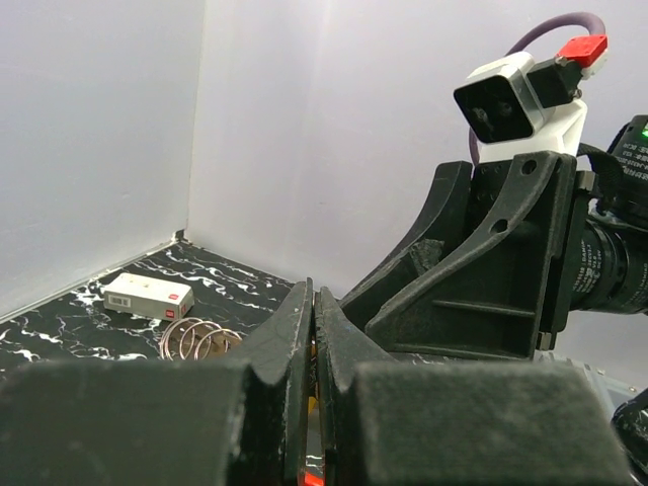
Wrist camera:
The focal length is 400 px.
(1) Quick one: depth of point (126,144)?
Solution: It's roughly 26 inches from the lens.
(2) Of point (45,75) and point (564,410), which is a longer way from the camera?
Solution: The more distant is point (45,75).
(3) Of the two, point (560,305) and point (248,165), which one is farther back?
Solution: Point (248,165) is the more distant one.
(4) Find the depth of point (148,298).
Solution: 22 inches.
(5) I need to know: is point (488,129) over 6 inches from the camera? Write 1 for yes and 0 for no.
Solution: 1
